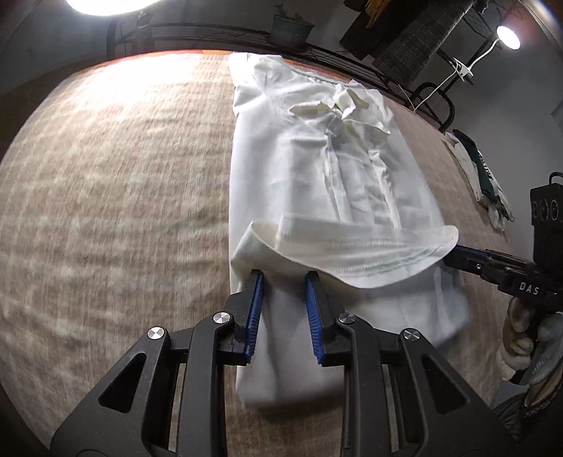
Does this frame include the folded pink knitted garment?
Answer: Nope
